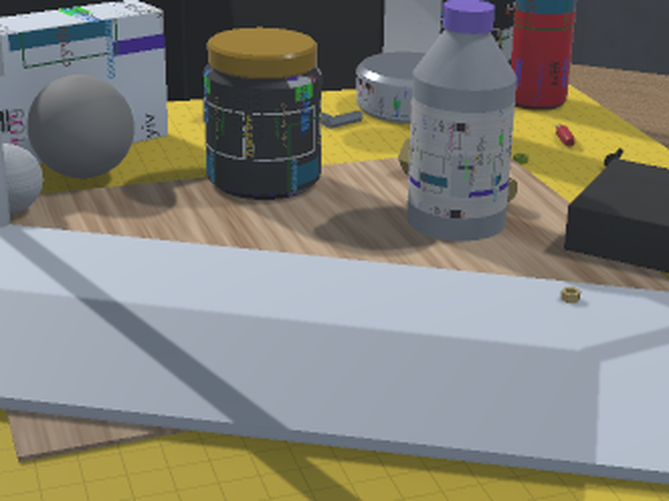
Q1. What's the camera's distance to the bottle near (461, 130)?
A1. 0.750 meters.

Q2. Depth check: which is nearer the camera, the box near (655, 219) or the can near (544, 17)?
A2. The box.

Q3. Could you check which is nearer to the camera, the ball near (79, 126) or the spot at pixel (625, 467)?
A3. The spot at pixel (625, 467).

